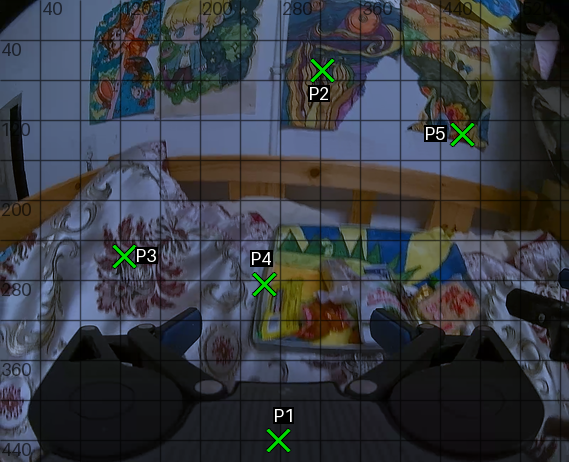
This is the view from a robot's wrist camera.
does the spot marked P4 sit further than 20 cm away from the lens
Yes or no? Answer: Yes.
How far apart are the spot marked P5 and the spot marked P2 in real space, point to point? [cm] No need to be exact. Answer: 37 cm.
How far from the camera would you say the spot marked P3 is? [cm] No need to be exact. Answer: 34 cm.
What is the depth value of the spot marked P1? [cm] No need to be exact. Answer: 4 cm.
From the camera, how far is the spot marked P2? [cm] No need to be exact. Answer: 48 cm.
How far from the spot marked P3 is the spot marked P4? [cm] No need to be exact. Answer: 22 cm.
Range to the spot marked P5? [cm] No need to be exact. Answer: 50 cm.
